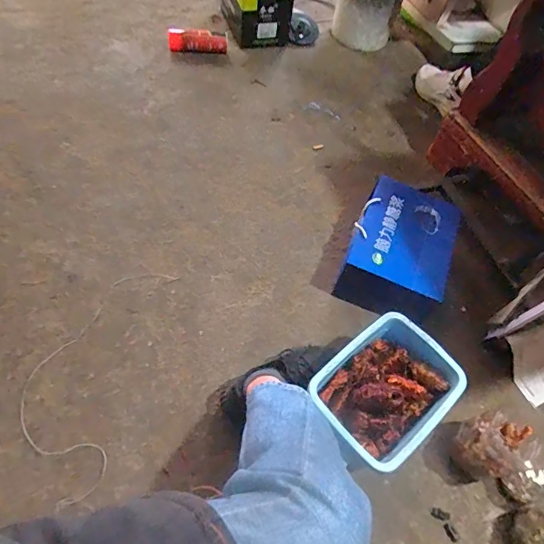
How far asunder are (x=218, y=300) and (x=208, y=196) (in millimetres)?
337

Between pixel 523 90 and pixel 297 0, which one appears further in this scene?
pixel 297 0

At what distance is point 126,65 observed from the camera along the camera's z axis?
1.517 metres

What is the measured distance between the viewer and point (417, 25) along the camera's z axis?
1764 mm

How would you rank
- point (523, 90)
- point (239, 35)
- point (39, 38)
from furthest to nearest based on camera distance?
1. point (239, 35)
2. point (39, 38)
3. point (523, 90)

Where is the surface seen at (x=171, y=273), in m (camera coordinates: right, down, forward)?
(-0.240, 0.004, 1.026)

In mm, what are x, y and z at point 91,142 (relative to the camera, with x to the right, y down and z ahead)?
(-528, -381, 1257)

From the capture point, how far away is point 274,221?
1.178 meters

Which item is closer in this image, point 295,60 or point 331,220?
point 331,220

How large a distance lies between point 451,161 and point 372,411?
2.780 ft

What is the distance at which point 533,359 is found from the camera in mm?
982

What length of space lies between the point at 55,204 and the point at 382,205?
811 mm

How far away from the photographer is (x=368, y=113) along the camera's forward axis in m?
1.462

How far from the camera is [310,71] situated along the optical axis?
158.9cm

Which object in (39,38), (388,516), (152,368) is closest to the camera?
(388,516)

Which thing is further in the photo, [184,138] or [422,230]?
[184,138]

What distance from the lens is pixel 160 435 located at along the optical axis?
0.835 meters

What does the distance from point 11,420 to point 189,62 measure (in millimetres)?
1286

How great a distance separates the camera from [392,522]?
2.605 feet

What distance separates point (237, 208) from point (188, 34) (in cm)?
78.5

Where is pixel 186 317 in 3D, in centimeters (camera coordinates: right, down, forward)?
(-19.3, 10.2, 96.9)

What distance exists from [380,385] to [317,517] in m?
0.414

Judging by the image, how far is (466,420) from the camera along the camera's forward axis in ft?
2.915
